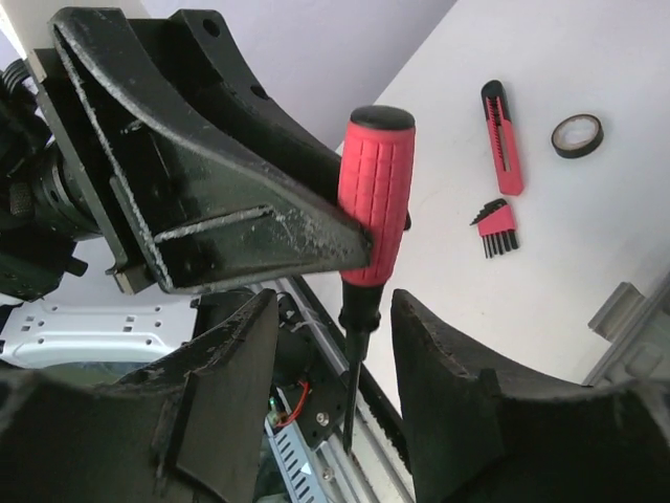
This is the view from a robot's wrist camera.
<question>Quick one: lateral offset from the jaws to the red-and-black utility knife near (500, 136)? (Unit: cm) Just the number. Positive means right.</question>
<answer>18.2</answer>
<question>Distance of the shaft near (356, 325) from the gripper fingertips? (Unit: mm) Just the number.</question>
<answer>14</answer>
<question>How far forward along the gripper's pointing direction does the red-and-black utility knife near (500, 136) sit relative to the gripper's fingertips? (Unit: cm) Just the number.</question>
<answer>29.5</answer>
